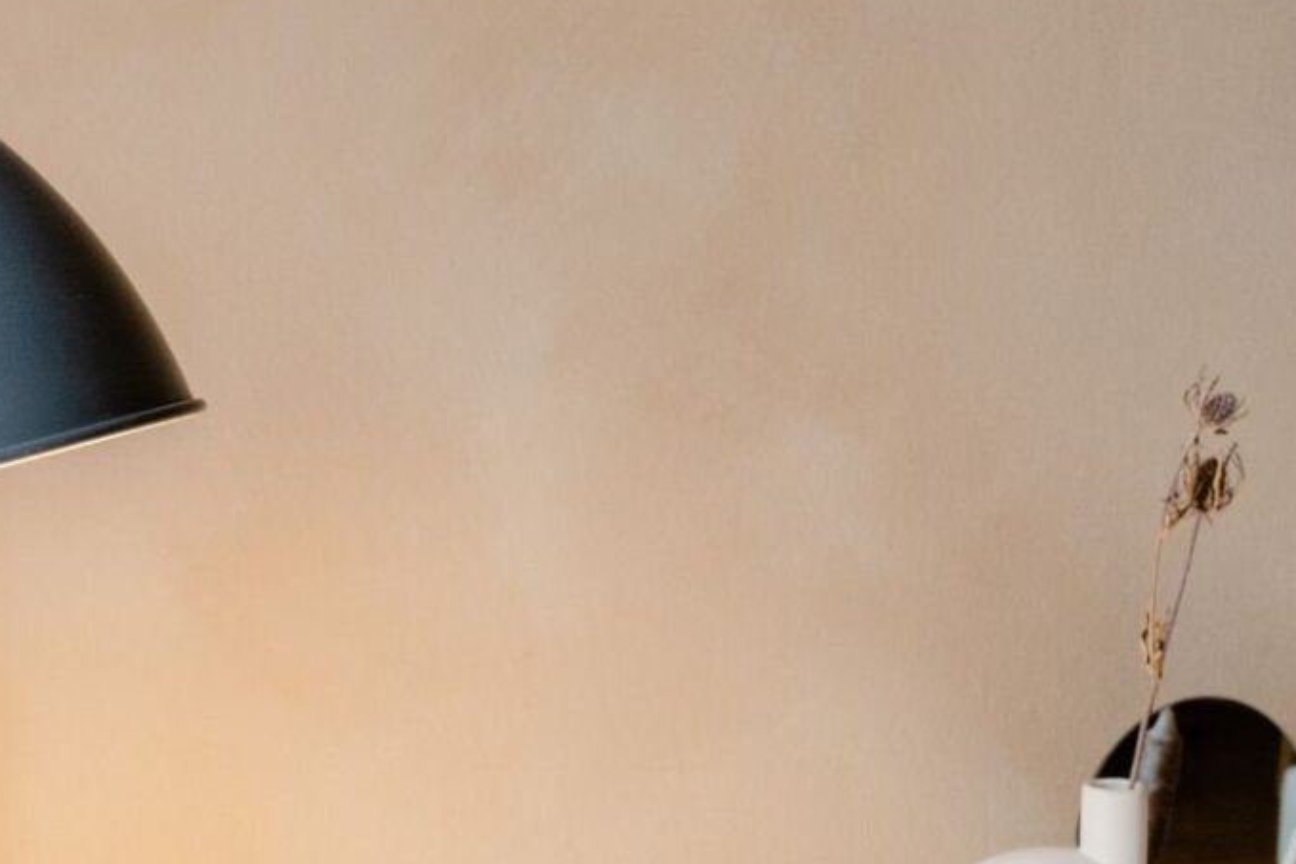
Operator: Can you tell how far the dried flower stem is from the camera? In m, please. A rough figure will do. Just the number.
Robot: 1.7
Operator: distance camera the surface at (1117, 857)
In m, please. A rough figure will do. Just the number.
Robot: 1.6
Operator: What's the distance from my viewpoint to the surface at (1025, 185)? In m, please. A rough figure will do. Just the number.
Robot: 1.7
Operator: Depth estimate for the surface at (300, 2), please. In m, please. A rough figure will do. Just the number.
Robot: 1.6
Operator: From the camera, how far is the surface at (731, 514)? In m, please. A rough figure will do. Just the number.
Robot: 1.7
